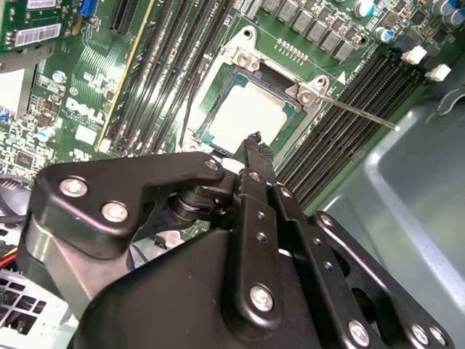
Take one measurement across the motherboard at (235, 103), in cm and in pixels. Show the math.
Actual size ≈ 26.1 cm
Edges: (28, 103), (413, 103)
Size in pixels = 413 − 28 = 385 px
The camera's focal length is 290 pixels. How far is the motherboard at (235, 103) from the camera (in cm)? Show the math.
Depth = focal length × actual size / size in pixels = 290 × 26.1 / 385 = 19.7 cm
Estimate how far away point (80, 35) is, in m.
0.172
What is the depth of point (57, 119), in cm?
20.1
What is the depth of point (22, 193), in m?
0.252
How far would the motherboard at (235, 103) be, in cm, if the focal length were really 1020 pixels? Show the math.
Depth = focal length × actual size / size in pixels = 1020 × 26.1 / 385 = 69.1 cm
